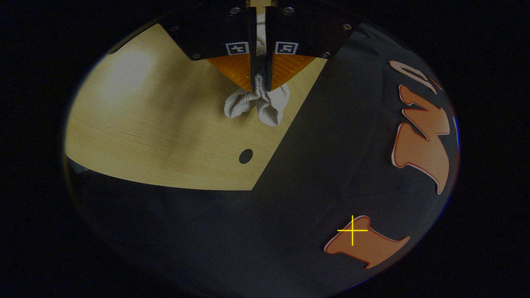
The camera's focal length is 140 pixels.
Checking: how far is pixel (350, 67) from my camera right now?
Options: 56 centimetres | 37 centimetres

37 centimetres

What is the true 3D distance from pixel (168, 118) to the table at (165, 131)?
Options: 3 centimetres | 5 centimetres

3 centimetres

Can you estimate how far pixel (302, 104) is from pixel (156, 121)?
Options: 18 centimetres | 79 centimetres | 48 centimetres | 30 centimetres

48 centimetres

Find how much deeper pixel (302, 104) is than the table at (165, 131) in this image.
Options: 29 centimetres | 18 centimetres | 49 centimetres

29 centimetres

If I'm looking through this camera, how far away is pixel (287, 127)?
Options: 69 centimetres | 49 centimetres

49 centimetres

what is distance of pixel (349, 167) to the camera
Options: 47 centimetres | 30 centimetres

30 centimetres

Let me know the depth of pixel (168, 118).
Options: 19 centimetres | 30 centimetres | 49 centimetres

19 centimetres

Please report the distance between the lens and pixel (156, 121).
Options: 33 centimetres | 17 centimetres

17 centimetres

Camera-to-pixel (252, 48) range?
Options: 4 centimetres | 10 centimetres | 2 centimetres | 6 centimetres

6 centimetres

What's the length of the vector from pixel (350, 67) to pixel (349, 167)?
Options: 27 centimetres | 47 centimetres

47 centimetres

